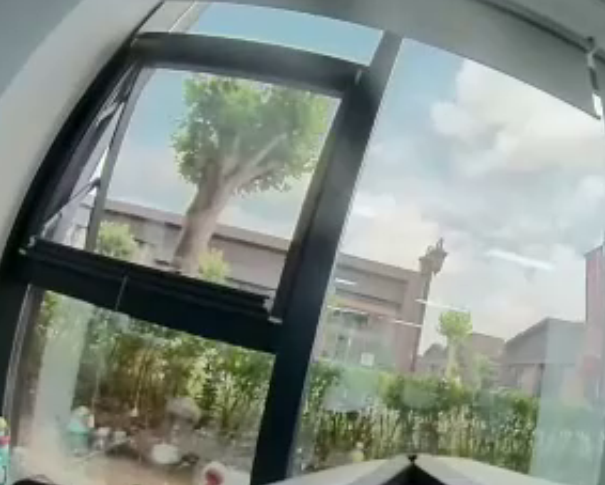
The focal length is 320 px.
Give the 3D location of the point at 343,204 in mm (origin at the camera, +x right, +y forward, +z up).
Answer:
(100, 823, 99)

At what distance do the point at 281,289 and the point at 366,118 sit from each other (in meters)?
0.543

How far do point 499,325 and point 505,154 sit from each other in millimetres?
535

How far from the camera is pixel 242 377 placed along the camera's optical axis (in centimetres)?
81.3

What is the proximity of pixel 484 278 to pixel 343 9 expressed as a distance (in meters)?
1.050

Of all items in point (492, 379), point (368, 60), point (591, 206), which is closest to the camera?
point (492, 379)

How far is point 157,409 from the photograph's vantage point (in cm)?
81.7

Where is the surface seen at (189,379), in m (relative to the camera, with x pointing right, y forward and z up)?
(-0.315, 0.831, -0.349)

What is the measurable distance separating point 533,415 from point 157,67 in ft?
5.520

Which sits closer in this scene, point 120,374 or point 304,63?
point 120,374

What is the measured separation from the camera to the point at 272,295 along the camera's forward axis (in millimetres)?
793

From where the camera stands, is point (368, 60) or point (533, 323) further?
point (368, 60)

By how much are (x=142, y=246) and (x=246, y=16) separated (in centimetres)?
93.3

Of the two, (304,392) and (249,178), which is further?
(249,178)

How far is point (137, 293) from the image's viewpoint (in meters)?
0.817

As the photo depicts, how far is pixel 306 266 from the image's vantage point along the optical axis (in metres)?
0.775

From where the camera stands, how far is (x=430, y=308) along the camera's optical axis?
29.51 inches

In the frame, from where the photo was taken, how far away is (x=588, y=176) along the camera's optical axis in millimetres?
801

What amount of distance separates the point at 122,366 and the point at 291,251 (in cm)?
58.2

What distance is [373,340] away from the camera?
0.751 m

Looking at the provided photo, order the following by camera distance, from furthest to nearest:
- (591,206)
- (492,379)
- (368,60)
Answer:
1. (368,60)
2. (591,206)
3. (492,379)

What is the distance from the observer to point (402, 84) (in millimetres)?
975

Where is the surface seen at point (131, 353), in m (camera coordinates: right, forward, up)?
(-0.491, 0.874, -0.289)
